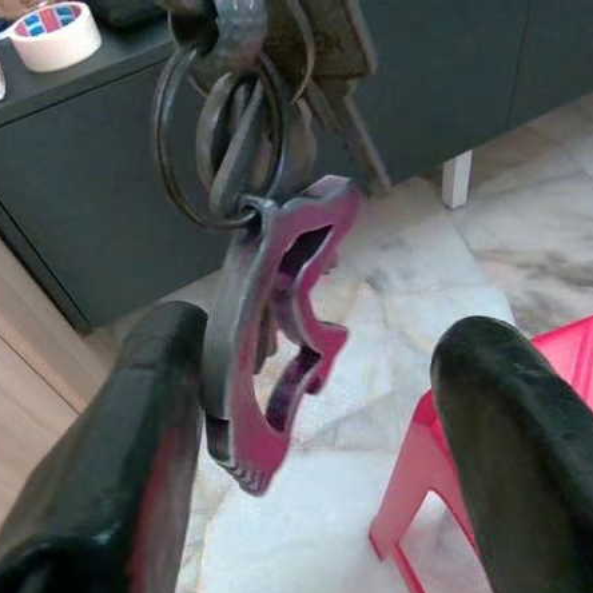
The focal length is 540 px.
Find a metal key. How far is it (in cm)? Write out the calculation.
Position in the image: (277, 259)
Endpoints: (236, 478), (318, 182)
Size in pixels = sqrt((318 - 236)^2 + (478 - 182)^2) = 307 px
Physical size: about 5.8 cm
Distance from the camera = focal length * physical size / size in pixels = 540 * 5.8 / 307 = 10.2 cm
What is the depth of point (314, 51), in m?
0.099
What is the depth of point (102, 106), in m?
0.603
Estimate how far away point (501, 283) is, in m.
1.024
